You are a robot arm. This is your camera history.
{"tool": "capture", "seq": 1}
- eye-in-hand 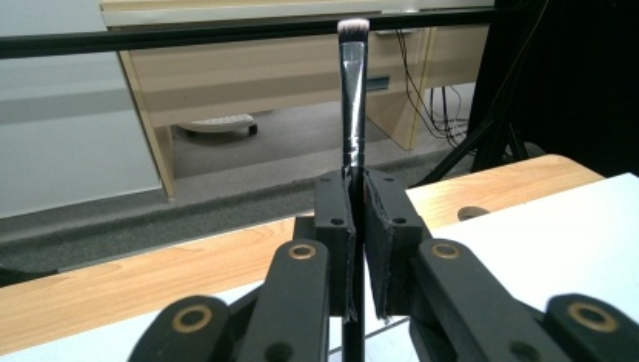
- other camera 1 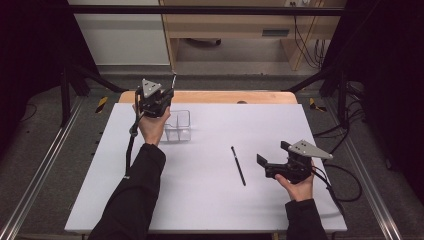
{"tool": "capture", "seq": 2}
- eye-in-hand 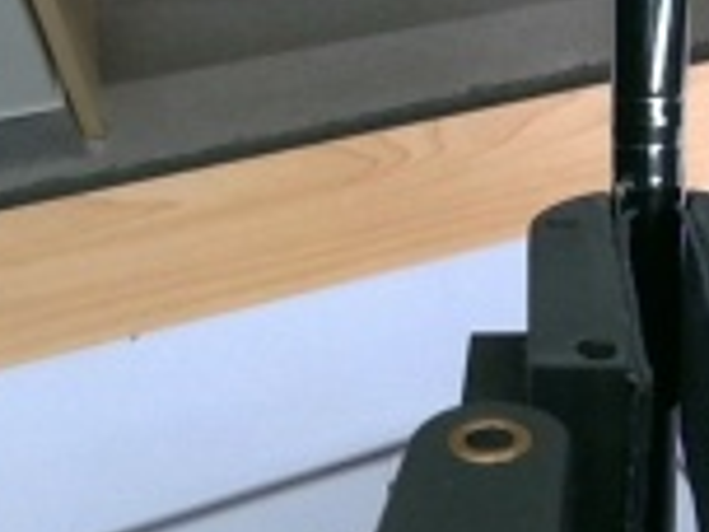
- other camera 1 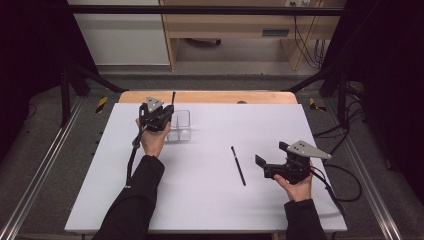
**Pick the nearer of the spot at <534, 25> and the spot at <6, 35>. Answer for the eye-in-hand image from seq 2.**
The spot at <6, 35>.

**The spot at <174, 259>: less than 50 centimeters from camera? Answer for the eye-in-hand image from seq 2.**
Yes.

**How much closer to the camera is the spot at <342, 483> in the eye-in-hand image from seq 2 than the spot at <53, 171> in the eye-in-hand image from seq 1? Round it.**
91 centimeters.

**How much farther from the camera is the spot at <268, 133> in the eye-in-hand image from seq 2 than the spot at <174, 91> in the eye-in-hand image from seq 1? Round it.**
24 centimeters.

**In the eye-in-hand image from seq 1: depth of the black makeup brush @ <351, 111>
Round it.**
11 centimeters.

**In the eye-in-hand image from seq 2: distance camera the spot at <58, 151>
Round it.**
144 centimeters.

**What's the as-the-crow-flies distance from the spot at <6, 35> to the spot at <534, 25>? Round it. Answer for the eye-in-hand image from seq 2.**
74 centimeters.

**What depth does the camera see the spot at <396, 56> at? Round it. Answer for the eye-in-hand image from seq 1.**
141 centimeters.

